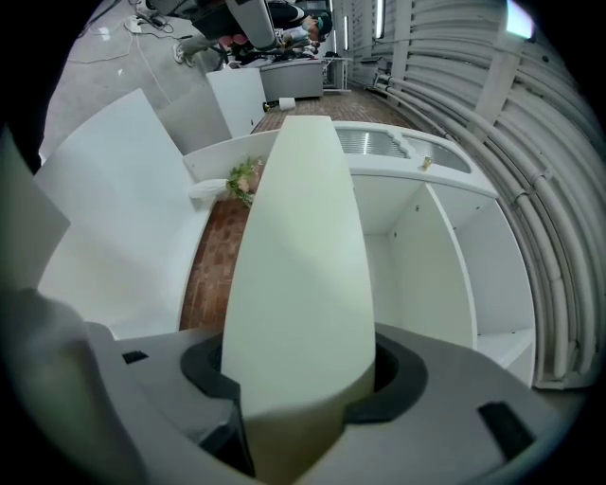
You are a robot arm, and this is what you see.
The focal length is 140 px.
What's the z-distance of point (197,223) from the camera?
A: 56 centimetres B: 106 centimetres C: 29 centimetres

A

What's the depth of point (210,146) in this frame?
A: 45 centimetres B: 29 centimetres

A

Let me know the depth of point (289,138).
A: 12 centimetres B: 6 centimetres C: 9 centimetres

A

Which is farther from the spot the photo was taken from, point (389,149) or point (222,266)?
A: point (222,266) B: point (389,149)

A

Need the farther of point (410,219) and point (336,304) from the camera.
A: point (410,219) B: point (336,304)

A

